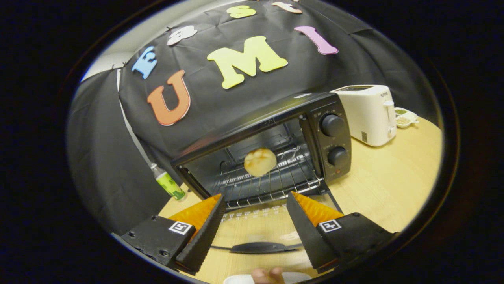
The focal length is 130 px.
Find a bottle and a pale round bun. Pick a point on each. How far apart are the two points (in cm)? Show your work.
Bottle: at (169, 183), depth ≈ 36.4 cm
Pale round bun: at (260, 161), depth ≈ 23.0 cm
Gap across the image ≈ 33.0 cm
Depth gap = 36.4 − 23.0 = 13.4 cm
Distance = √(gap across the image² + depth gap²) = √(33.0² + 13.4²) = 35.6 cm
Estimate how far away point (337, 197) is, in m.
0.17
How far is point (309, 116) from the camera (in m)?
0.15
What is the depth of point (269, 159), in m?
0.23
